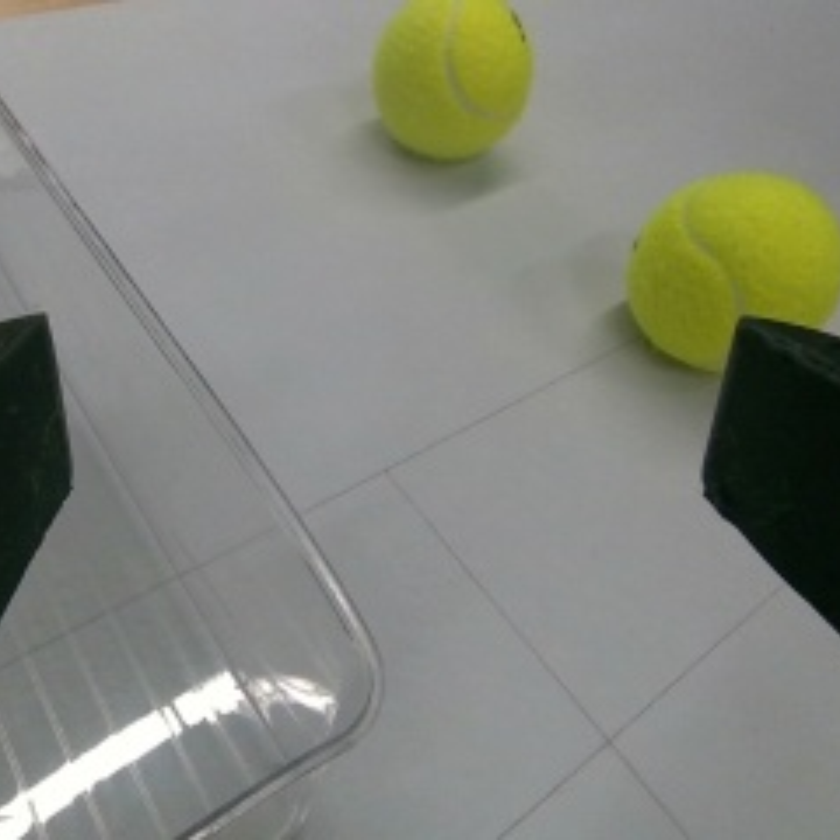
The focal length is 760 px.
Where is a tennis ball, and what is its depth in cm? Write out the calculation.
Pixel: (456, 64)
Edges: (372, 80), (530, 80)
Size in the image = 530 - 372 = 158 px
Physical size ≈ 6.3 cm
Depth = focal length · physical size / size in the image = 760 · 6.3 / 158 = 30.3 cm
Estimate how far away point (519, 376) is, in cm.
25.8
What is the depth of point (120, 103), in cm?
32.6
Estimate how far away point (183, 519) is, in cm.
20.5
